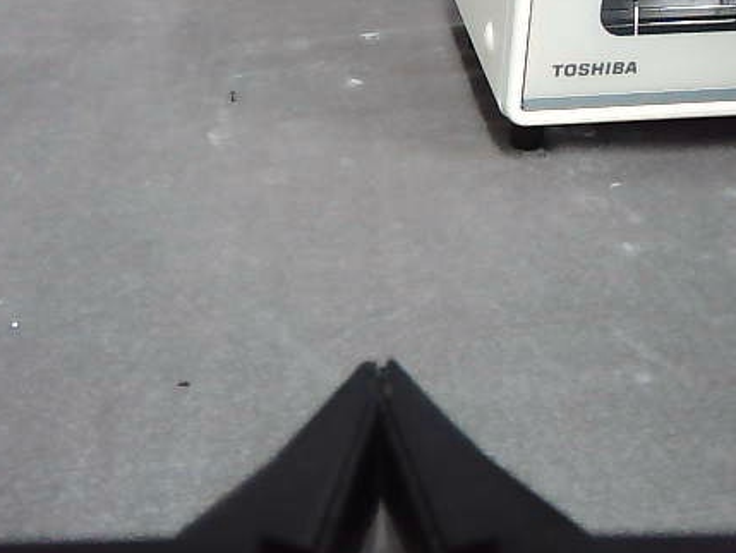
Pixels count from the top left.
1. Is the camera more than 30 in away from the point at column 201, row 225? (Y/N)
N
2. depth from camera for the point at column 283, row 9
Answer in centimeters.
59.3 cm
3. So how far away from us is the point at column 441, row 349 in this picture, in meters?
0.297 m
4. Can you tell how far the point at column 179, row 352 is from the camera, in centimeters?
29.9 cm
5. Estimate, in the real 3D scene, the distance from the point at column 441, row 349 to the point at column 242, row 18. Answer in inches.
14.9 in
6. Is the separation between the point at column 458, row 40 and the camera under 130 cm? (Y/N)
Y
